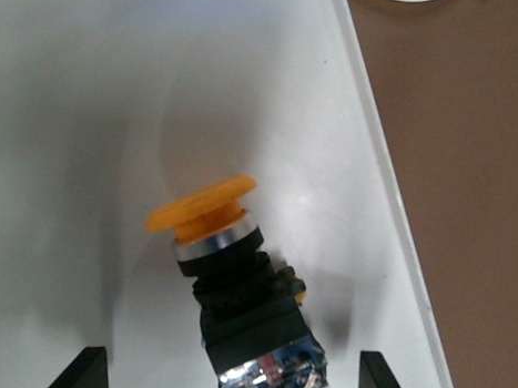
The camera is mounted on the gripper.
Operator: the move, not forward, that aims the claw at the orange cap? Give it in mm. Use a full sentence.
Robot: Centering the claw on the orange cap means moving it 7 millimeters left and 61 millimeters up.
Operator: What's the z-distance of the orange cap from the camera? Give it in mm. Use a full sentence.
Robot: The estimated depth of the orange cap from the camera is 134 millimeters.
